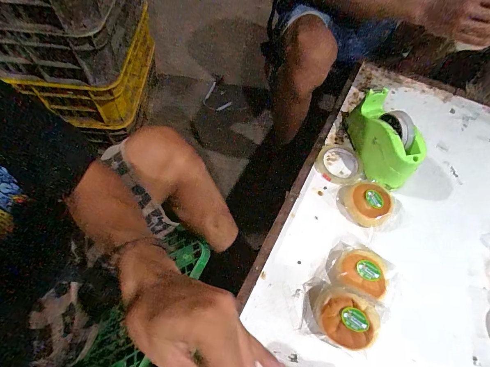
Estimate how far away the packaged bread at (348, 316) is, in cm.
42.9
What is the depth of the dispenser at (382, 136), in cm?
57.0
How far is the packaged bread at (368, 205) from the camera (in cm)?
53.1
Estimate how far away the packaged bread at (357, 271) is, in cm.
47.2
